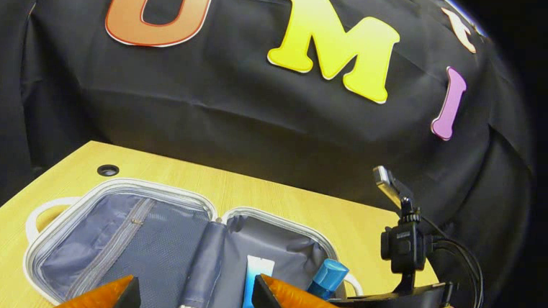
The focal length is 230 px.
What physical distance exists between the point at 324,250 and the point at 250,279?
0.456ft

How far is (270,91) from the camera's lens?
559 millimetres

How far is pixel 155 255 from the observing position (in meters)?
0.238

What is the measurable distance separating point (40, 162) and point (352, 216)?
102.7cm

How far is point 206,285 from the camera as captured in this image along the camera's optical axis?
0.659 feet

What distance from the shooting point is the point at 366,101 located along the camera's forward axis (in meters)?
0.603

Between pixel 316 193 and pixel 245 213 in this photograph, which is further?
pixel 316 193

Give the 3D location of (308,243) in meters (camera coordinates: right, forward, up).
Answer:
(0.071, 0.388, -0.177)

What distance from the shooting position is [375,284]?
400 mm

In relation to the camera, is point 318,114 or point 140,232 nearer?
point 140,232

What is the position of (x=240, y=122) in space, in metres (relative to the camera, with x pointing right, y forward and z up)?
(-0.082, 0.578, 0.091)

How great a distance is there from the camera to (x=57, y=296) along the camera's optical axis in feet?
0.357

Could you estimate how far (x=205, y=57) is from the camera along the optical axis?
1.646ft

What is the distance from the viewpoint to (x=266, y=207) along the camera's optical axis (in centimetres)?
53.6

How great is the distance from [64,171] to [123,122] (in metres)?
0.224

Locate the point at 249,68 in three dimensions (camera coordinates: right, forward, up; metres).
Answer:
(-0.045, 0.529, 0.239)

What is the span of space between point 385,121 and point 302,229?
463 mm

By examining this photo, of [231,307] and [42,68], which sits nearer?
[231,307]

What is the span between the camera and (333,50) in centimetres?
54.0

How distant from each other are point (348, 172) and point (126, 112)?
66.2 centimetres

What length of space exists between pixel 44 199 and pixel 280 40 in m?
0.656
